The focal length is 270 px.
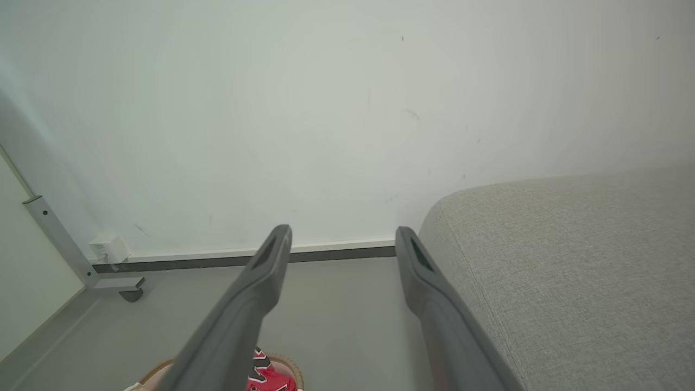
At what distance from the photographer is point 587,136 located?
0.619 meters

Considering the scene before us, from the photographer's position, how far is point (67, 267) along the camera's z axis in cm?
73.5

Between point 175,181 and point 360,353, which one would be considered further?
point 175,181

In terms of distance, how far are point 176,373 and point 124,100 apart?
2.863 ft

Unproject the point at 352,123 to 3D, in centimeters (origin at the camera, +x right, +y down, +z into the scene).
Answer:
(1.6, -22.8, 65.0)

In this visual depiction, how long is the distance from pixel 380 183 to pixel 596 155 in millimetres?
555

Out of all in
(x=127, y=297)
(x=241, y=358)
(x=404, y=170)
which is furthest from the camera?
(x=127, y=297)

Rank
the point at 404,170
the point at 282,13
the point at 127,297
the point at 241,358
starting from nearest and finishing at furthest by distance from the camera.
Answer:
the point at 241,358, the point at 282,13, the point at 404,170, the point at 127,297

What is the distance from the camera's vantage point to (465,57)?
22.08 inches

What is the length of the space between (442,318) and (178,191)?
2.930 feet

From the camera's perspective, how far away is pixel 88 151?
28.97 inches

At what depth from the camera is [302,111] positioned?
0.644 meters

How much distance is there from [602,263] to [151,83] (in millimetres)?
911

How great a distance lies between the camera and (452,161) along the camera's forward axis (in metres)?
0.680

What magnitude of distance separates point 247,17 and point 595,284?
0.736 m

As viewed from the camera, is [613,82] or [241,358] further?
[613,82]

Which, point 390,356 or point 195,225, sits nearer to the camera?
point 390,356

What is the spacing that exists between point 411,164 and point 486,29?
0.323 metres

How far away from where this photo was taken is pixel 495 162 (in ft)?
2.202

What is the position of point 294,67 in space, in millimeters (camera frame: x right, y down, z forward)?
(-118, -338, 599)

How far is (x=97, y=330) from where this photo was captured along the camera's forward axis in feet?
2.409

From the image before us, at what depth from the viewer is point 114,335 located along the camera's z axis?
0.715 metres

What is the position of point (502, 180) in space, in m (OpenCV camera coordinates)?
(0.416, -0.095, 0.693)
